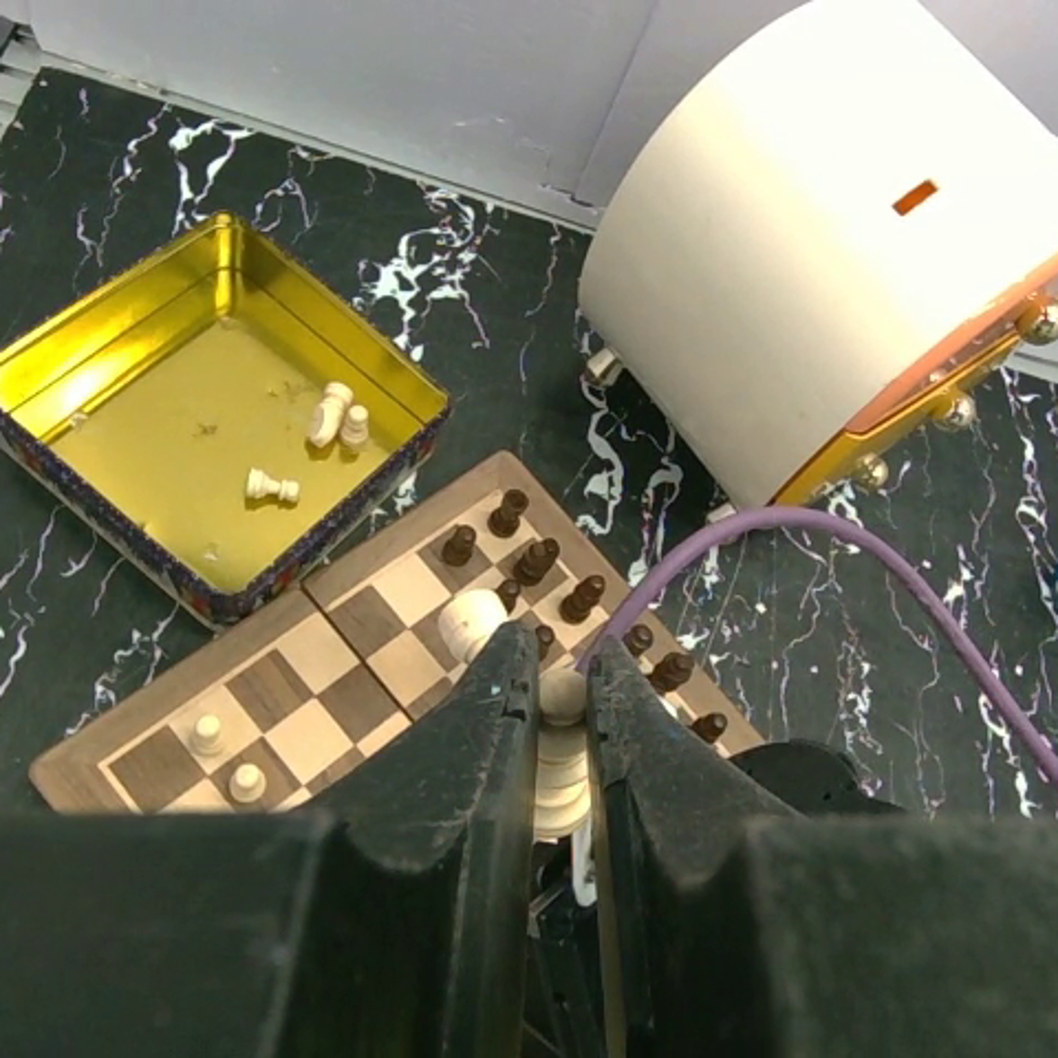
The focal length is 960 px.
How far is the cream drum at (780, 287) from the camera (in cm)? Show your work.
Actual size: about 22.4 cm
Endpoints: (651, 395), (1013, 95)
Size in pixels = sqrt((1013 - 651)^2 + (395 - 95)^2) = 470 px
Distance = focal length * actual size / size in pixels = 960 * 22.4 / 470 = 45.8 cm
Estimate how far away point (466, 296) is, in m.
0.619
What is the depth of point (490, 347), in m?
0.608
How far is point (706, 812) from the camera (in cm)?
7.9
